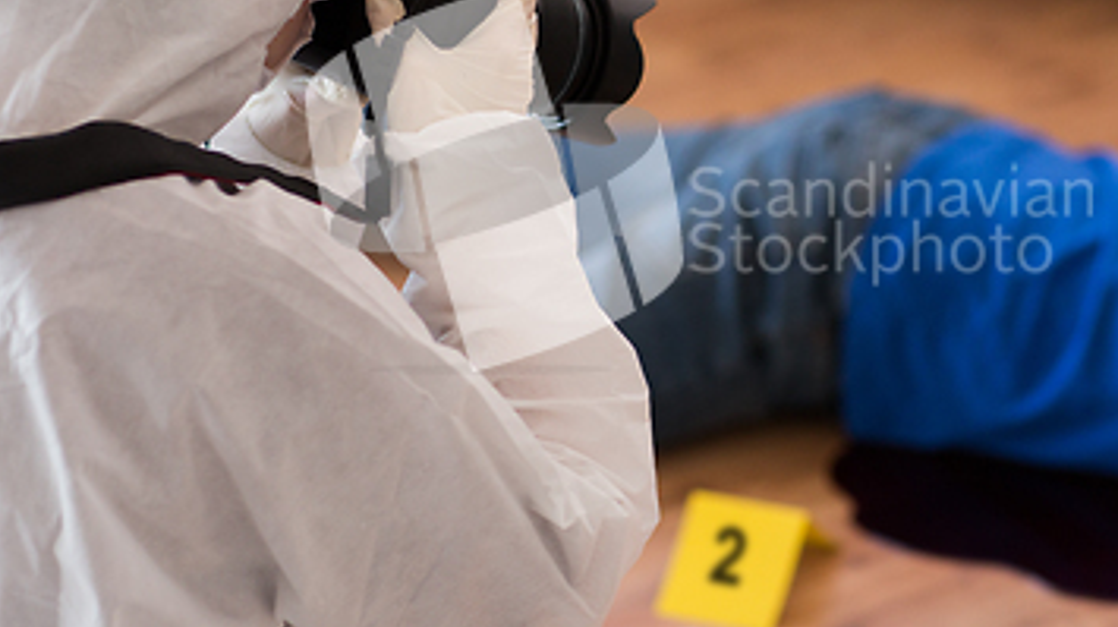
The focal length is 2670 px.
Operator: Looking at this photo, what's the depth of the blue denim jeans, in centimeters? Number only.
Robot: 238
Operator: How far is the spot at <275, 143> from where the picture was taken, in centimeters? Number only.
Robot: 166
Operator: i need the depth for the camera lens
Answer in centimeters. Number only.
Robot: 162
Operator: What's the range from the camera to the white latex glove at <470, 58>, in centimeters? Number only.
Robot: 155
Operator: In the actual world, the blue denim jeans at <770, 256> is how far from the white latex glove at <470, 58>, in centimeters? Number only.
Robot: 86
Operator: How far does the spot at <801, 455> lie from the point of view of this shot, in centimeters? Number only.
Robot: 248
